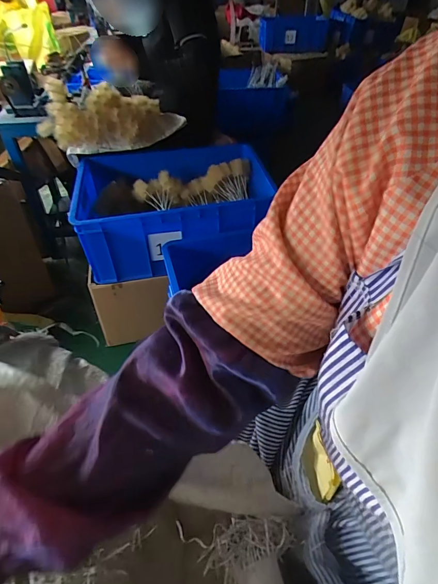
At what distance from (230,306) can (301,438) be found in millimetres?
246

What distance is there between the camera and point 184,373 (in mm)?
267

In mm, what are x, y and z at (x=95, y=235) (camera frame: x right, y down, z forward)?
(-356, -161, 1042)

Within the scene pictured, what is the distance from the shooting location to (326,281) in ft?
0.815

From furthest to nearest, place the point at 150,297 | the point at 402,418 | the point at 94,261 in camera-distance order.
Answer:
the point at 150,297, the point at 94,261, the point at 402,418

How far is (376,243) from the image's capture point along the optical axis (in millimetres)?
212

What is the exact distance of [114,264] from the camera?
115.2 cm

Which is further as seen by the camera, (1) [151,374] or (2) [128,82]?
(2) [128,82]

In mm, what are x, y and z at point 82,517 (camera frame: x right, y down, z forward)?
(-93, 154, 247)

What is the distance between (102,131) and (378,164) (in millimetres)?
1121

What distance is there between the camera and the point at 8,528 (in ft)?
0.746

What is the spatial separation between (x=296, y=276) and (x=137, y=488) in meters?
0.206

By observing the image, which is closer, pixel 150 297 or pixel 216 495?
pixel 216 495

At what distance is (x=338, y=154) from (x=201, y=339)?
15.2 cm

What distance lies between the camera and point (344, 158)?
8.32 inches

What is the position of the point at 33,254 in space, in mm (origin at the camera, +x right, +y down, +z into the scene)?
(-797, -163, 1555)

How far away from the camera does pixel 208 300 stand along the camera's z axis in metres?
0.278

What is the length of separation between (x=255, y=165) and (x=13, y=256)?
3.375ft

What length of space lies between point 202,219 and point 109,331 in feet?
1.837

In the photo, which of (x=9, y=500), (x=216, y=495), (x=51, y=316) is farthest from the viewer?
(x=51, y=316)

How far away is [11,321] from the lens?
1305mm

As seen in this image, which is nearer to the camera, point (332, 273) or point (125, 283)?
point (332, 273)

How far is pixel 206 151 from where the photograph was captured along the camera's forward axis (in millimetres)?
1394
